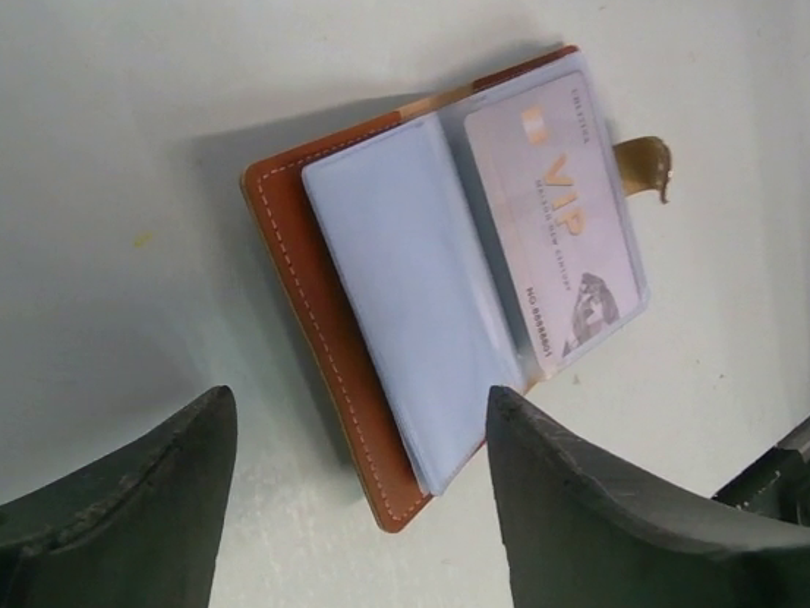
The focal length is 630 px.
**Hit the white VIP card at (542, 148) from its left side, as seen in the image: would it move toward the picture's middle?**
no

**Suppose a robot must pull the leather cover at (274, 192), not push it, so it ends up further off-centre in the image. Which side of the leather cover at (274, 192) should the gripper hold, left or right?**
left

